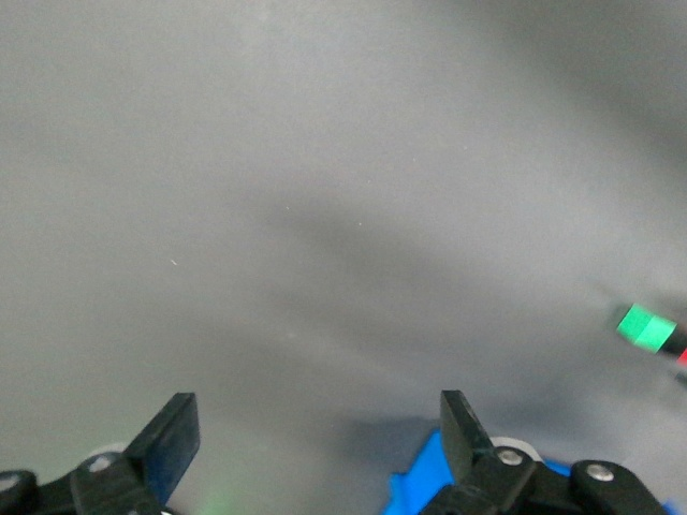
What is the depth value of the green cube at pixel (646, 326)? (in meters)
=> Close to 0.49 meters.
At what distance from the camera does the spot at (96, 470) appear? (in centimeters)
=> About 10 centimeters from the camera.
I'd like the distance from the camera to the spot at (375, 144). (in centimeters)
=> Maybe 43 centimeters.
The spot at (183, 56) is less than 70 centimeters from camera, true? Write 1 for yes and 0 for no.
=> 1
